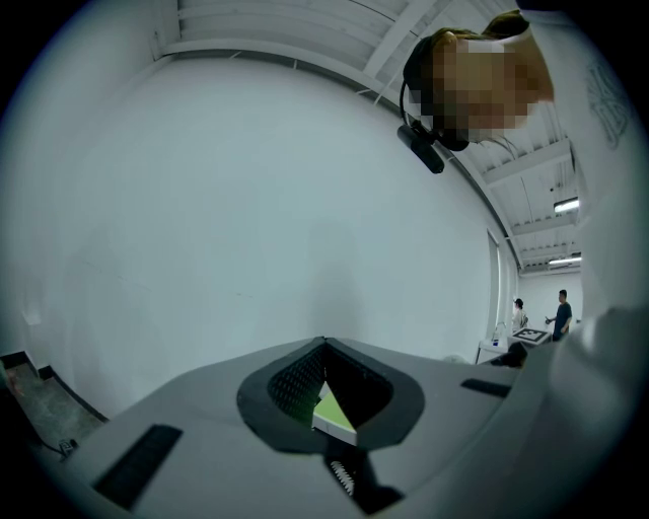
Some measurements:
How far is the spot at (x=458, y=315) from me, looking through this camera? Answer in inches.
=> 36 inches
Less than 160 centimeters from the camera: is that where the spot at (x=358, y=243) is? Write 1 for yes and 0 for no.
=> 1
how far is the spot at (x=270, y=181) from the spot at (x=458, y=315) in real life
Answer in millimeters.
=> 1508 millimeters
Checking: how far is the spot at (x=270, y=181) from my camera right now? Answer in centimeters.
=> 57 centimeters
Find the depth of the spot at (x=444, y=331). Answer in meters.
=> 0.83 meters
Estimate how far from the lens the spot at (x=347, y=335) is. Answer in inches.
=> 23 inches
